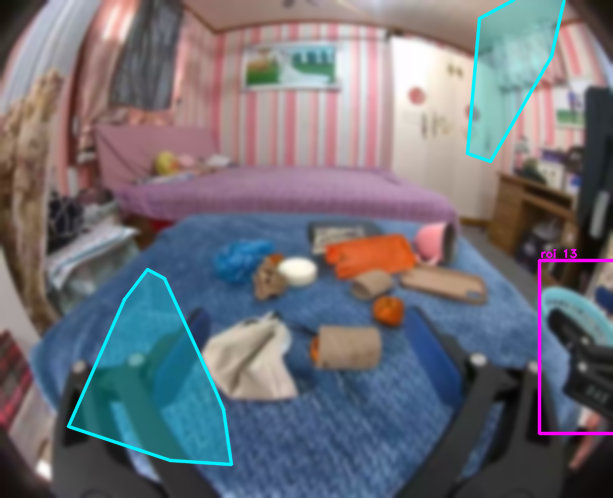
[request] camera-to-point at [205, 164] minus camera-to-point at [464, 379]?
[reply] Taking the point at [464, 379] as the reference, the point at [205, 164] is farther away by 248.0cm.
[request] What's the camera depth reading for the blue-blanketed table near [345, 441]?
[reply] The blue-blanketed table near [345, 441] appears at a camera distance of 12.9cm.
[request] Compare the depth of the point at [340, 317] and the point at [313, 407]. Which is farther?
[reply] When the point at [340, 317] and the point at [313, 407] are compared by camera distance, the farther is the point at [340, 317].
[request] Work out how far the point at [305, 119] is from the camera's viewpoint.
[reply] The estimated depth of the point at [305, 119] from the camera is 270.9cm.
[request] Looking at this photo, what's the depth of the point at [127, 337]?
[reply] Measured from the camera, the point at [127, 337] is 19.8cm away.
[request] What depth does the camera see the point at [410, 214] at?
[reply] The camera sees the point at [410, 214] at a depth of 107.6cm.
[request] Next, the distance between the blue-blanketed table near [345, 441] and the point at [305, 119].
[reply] Straight-line distance, the blue-blanketed table near [345, 441] to the point at [305, 119]: 310.5cm.
